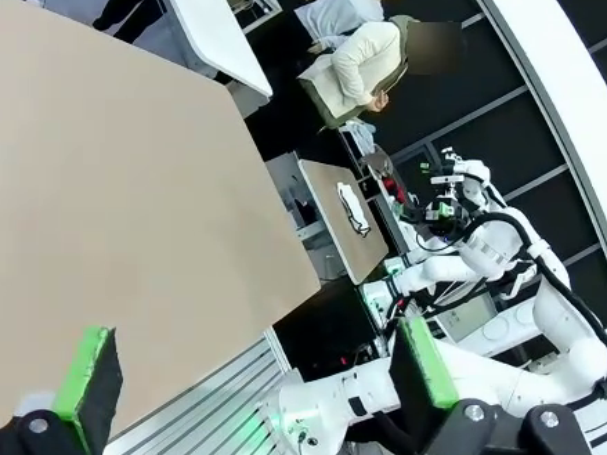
- Given 1 metre, is pixel (118, 318) nearer the camera than that? (Y/N)
- Y
- Estimate, in the real 3D scene, the distance from pixel (318, 365) to pixel (118, 318).
- approximately 1.84 metres
- Let me know the depth of pixel (0, 216).
- approximately 0.43 metres
- What distance separates pixel (220, 44) from the camera?
- approximately 1.47 metres
